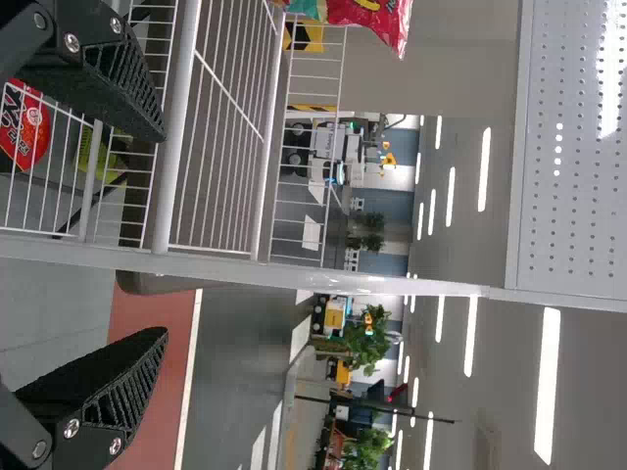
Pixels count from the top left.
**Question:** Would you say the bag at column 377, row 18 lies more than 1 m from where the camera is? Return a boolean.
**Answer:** False

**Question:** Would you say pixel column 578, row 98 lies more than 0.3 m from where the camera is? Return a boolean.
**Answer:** True

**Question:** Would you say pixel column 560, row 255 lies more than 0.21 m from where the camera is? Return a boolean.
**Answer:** True

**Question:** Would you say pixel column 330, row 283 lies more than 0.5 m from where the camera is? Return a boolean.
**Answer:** False

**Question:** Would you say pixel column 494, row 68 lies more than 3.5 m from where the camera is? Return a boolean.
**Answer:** False

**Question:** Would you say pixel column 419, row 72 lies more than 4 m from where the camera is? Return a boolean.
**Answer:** False

